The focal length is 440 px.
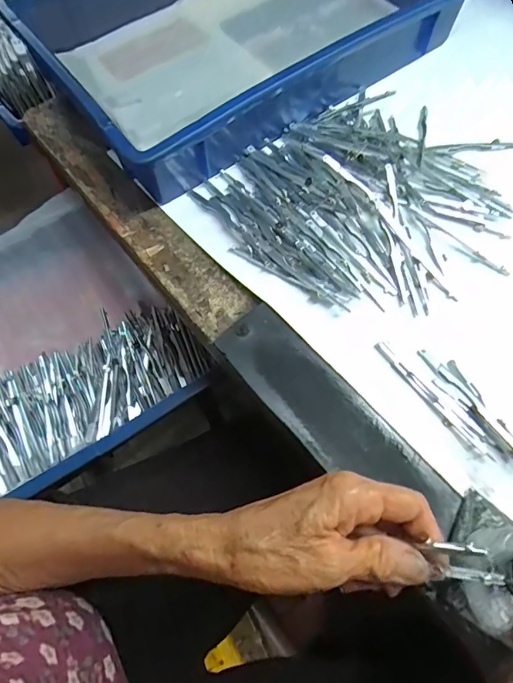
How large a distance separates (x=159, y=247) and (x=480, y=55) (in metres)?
0.473

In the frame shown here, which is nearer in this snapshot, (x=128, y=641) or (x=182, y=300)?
(x=182, y=300)

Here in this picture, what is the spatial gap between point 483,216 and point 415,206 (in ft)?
0.206

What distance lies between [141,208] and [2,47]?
0.471m

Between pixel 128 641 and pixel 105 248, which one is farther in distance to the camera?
pixel 105 248

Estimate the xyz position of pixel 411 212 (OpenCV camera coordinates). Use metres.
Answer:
(0.140, -0.118, 0.394)

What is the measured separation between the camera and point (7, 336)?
1.851 ft

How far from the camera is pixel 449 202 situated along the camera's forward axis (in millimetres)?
402

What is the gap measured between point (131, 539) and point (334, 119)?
1.360 feet

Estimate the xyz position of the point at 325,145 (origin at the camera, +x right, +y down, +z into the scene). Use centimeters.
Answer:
(6.7, -19.2, 41.6)

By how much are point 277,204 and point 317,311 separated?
107mm

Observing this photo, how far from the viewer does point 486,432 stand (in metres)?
0.324

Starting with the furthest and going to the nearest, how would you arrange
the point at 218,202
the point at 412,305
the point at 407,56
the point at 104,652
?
1. the point at 407,56
2. the point at 218,202
3. the point at 412,305
4. the point at 104,652

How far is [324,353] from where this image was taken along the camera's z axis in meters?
0.346

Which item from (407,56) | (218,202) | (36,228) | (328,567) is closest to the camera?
(328,567)

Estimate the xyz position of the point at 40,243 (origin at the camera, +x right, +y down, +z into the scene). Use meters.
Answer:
(-0.269, -0.123, 0.543)

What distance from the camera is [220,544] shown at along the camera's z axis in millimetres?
231

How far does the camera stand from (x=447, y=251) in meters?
0.384

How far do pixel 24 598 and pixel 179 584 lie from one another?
0.658 feet

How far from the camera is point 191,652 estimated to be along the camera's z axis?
43.4 cm

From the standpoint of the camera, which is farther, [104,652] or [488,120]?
[488,120]

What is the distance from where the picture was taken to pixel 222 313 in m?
0.364

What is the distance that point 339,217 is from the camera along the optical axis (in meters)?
0.387
